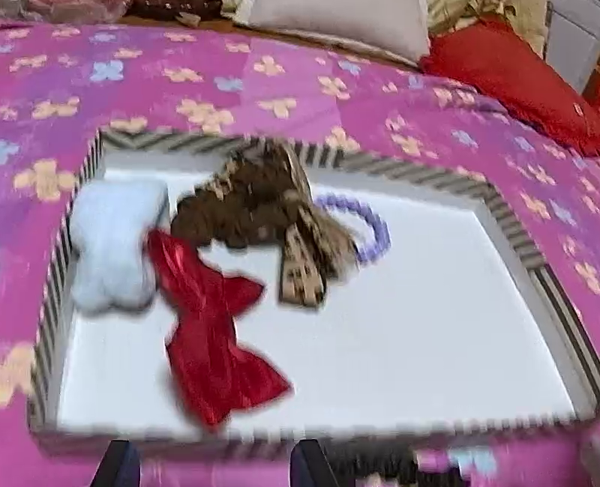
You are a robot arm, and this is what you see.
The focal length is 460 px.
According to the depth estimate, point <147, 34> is 0.607m from the camera.
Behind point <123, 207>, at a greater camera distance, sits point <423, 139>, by 0.287m.
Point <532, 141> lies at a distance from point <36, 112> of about 0.688m.
